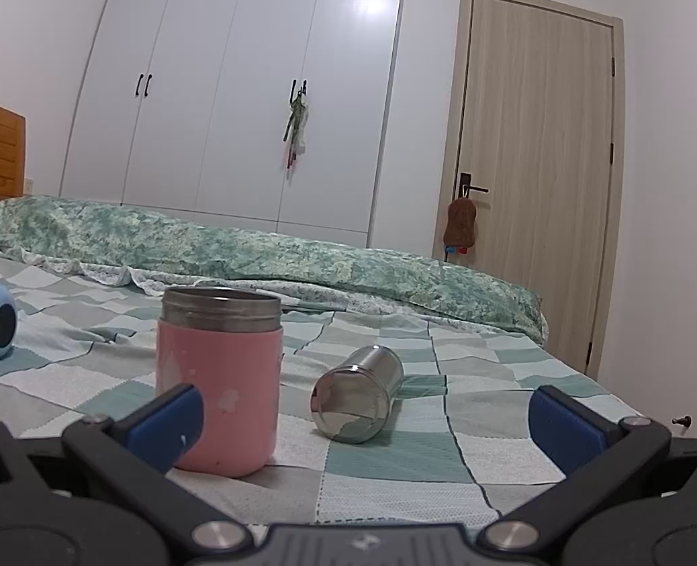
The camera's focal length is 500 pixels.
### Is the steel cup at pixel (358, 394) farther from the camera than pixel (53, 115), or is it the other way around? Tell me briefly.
Probably pixel (53, 115).

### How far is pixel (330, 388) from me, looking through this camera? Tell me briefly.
I'd say 0.40 metres.

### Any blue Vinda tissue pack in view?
no

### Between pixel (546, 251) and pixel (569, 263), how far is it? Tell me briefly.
Somewhere around 0.14 metres.

